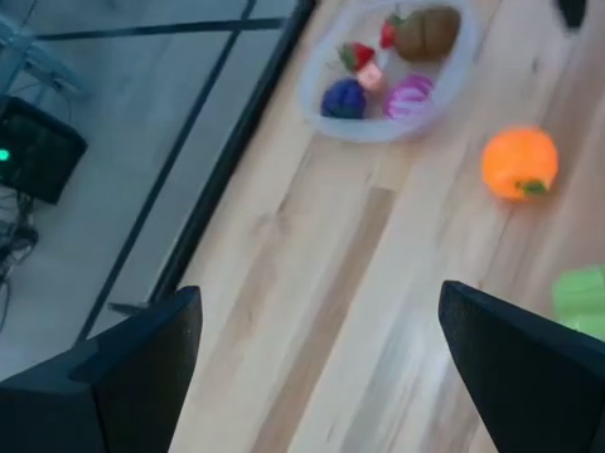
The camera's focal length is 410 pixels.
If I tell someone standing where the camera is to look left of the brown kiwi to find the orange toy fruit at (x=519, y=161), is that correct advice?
No
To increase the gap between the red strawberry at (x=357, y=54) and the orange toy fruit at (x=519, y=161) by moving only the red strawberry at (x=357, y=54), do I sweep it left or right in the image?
Left
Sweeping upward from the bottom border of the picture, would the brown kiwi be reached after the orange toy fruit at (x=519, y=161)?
Yes
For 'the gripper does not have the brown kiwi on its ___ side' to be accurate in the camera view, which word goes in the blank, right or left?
Left
